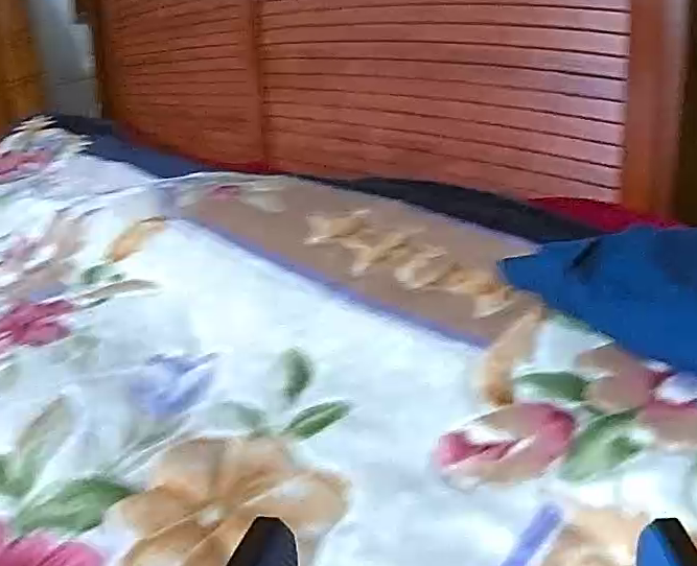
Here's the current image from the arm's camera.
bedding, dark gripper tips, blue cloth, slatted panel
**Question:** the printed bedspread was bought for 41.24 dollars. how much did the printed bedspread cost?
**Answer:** it cost 41.24 dollars.

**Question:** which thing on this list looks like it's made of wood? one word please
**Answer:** panel

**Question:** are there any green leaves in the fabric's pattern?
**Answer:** yes, there are several

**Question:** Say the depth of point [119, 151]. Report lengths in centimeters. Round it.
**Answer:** Depth: 129 centimeters.

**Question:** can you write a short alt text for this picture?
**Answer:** a robot gripper reaches over a bed with a flowery cover and a slatted wooden panel behind it.

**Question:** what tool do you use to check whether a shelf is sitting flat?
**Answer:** a spirit level

